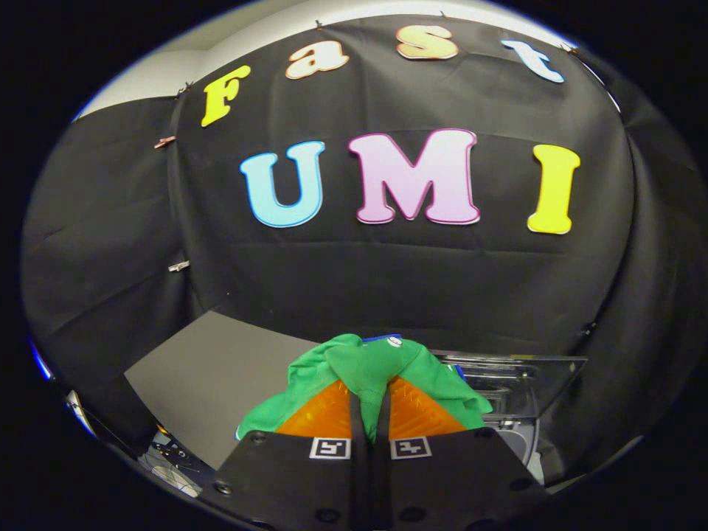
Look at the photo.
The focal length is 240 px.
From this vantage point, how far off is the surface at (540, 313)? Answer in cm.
65.2
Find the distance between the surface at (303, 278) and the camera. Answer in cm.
86.9
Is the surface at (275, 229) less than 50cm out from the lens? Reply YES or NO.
NO
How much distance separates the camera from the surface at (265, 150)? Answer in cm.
66.4
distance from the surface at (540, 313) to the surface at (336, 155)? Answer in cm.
92.7
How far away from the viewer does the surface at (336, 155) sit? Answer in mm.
628
